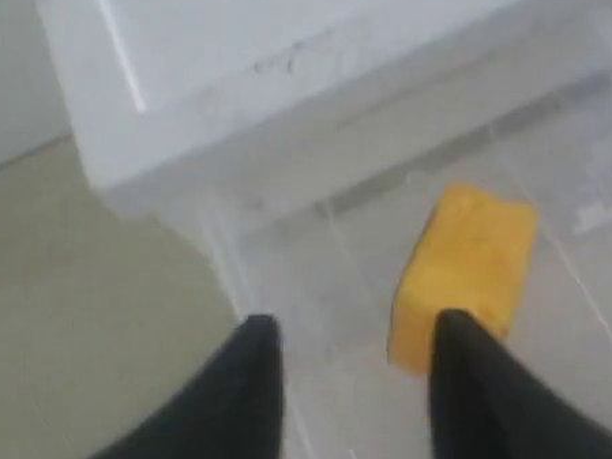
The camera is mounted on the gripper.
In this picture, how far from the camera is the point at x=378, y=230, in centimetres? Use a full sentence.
Seen from the camera, the point at x=378, y=230 lies at a depth of 33.3cm.

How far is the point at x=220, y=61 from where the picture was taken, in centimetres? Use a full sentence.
From the viewpoint of this photo, the point at x=220, y=61 is 19.4cm away.

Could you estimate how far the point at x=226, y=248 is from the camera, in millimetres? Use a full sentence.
From the lens, the point at x=226, y=248 is about 278mm away.

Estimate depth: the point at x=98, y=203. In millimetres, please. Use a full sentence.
Looking through the camera, the point at x=98, y=203 is about 494mm away.

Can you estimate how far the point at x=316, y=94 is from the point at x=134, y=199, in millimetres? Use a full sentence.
As the crow flies, the point at x=134, y=199 to the point at x=316, y=94 is 57mm.

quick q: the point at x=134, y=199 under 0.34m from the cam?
Yep.

